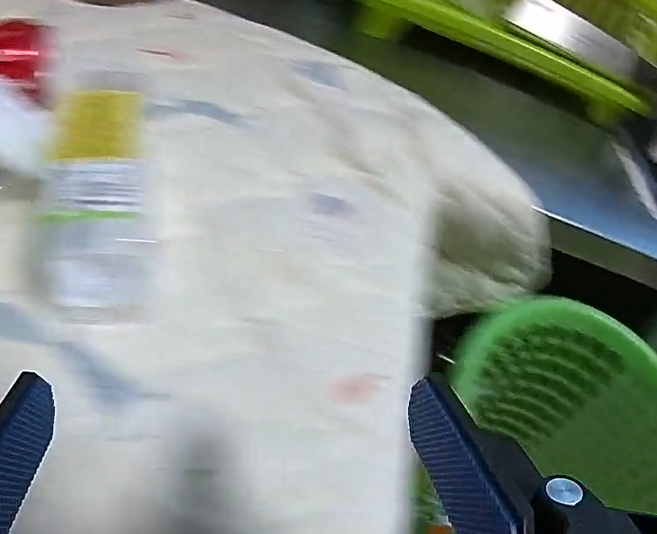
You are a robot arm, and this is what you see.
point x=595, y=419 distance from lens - 0.48 metres.
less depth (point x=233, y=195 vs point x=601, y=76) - Point x=233, y=195.
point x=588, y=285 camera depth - 0.47 metres.
